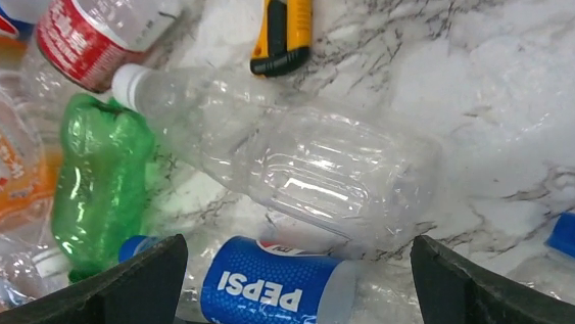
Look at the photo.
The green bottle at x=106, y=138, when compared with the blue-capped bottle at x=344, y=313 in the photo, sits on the left.
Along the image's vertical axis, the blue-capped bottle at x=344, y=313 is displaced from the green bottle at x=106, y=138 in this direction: down.
